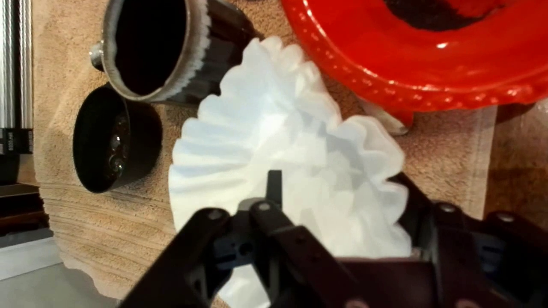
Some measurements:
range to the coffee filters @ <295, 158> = 192 mm
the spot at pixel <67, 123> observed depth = 359 mm
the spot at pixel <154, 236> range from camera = 292 mm
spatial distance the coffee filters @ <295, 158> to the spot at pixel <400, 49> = 82 mm
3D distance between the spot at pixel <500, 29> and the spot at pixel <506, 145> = 60 mm
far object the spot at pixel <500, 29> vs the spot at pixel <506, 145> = the spot at pixel <506, 145>
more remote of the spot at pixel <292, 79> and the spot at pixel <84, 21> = the spot at pixel <84, 21>
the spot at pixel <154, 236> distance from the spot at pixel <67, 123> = 180 mm
